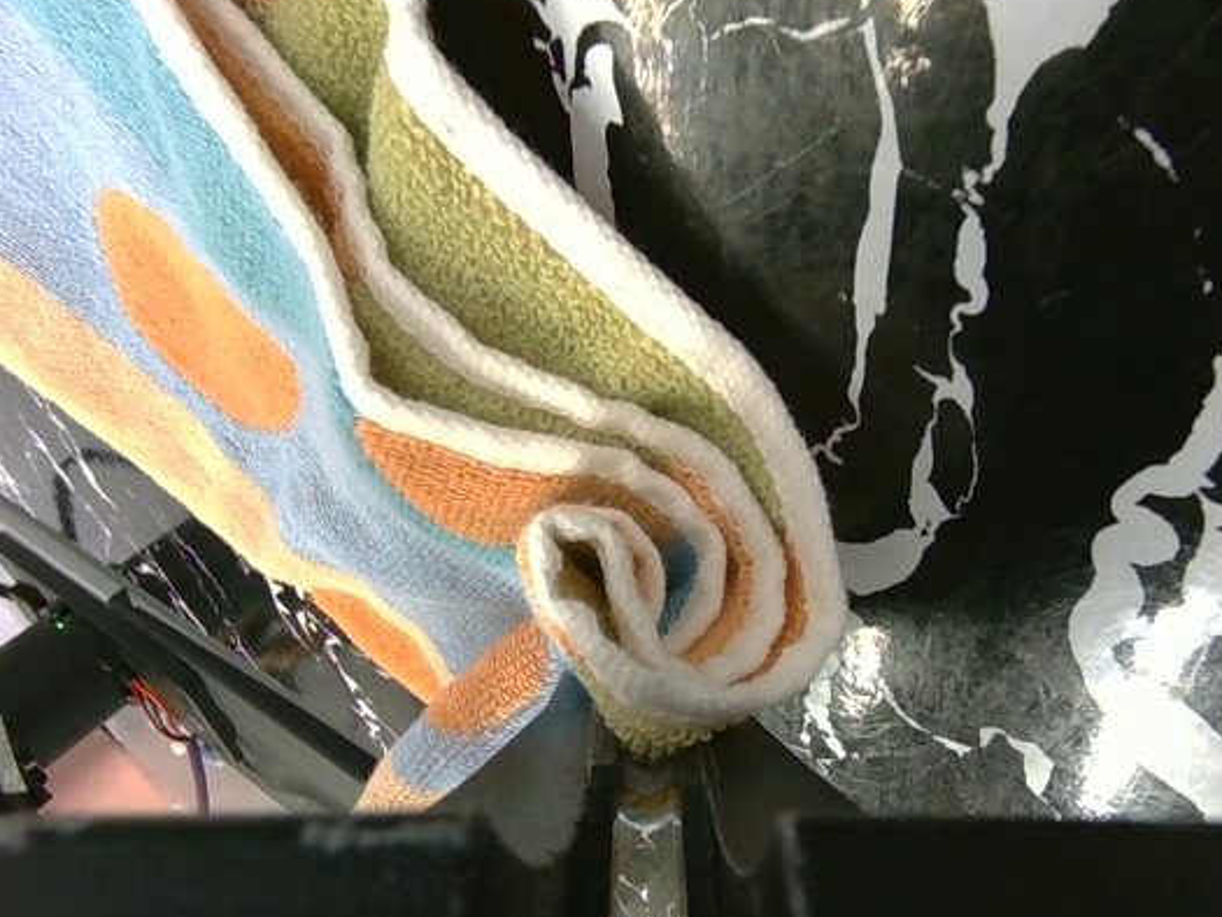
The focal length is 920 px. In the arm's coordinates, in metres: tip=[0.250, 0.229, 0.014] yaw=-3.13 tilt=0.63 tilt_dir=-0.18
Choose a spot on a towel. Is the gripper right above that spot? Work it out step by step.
Towel: at (240, 226)
Going straight down, the gripper lands at: (677, 623)
Error right in the image ~ -0.057 m
Error up in the image ~ 0.064 m
Image right, in the arm's axes = (cos(yaw), sin(yaw)) = (cos(-3.13), sin(-3.13)) = (-1.000, -0.012)
Image up, in the arm's axes = (-sin(yaw), cos(yaw)) = (0.012, -1.000)
Move = error right * image right + error up * image up = -0.057 * (-1.000, -0.012) + 0.064 * (0.012, -1.000) = (0.058, -0.063) m
New position = tip + move = (0.250, 0.229) + (0.058, -0.063) = (0.308, 0.166) m
Distance to move = sqrt(0.058**2 + (-0.063)**2) = 0.086 m
Lined up (within 0.02 m)? 0.086 >= 0.02, so no
